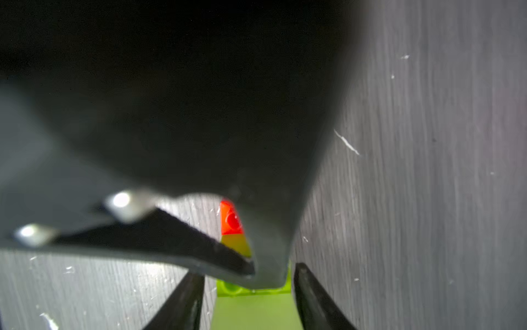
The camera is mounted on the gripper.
(1) The gripper tips — how far from the pale yellow-green brick at pixel (253, 311)? In centimetres, please. Tell me briefly.
Solution: The pale yellow-green brick at pixel (253, 311) is 2.8 cm away.
